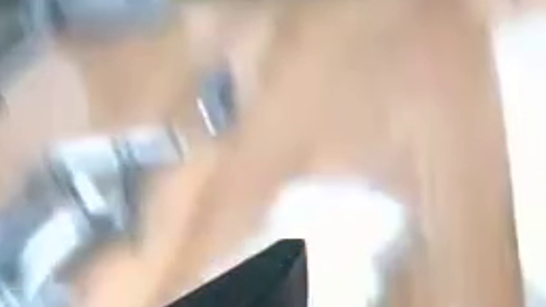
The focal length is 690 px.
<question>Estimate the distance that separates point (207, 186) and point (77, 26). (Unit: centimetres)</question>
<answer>33.4 cm.</answer>
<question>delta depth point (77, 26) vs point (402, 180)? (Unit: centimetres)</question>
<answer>30.8 cm.</answer>
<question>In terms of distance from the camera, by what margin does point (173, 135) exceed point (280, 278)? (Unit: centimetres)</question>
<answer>40.9 cm.</answer>
